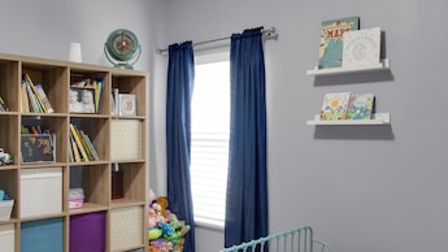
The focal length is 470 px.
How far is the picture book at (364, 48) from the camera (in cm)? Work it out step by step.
Endpoints: (361, 29), (361, 68)
Physical span: about 25.3 cm
Apparent span = 68 - 29 = 39 px
Depth = focal length * physical span / apparent span = 470 * 25.3 / 39 = 304.9 cm
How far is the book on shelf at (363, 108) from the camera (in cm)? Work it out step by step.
Endpoints: (348, 107), (375, 107)
Physical span: about 17.2 cm
Apparent span = 375 - 348 = 27 px
Depth = focal length * physical span / apparent span = 470 * 17.2 / 27 = 299.4 cm
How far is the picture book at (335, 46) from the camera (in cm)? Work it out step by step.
Endpoints: (338, 18), (338, 67)
Physical span: about 32.8 cm
Apparent span = 67 - 18 = 49 px
Depth = focal length * physical span / apparent span = 470 * 32.8 / 49 = 314.6 cm
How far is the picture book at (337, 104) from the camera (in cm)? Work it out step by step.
Endpoints: (321, 106), (349, 106)
Physical span: about 18.3 cm
Apparent span = 349 - 321 = 28 px
Depth = focal length * physical span / apparent span = 470 * 18.3 / 28 = 307.2 cm
